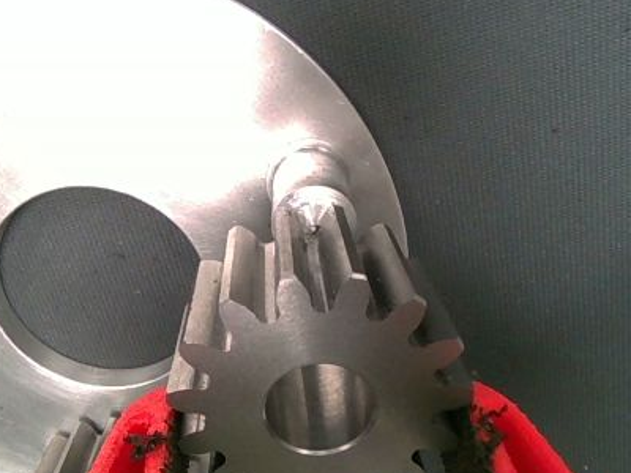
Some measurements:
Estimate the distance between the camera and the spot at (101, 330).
14.1 centimeters

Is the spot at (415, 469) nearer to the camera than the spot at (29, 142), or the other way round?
The spot at (415, 469)

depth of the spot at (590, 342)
15.2 centimeters

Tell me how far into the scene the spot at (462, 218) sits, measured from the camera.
13.7 centimeters

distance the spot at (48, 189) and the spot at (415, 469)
8.8 centimeters

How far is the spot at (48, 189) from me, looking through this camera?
12.1 centimeters

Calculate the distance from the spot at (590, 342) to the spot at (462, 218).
4.7 centimeters

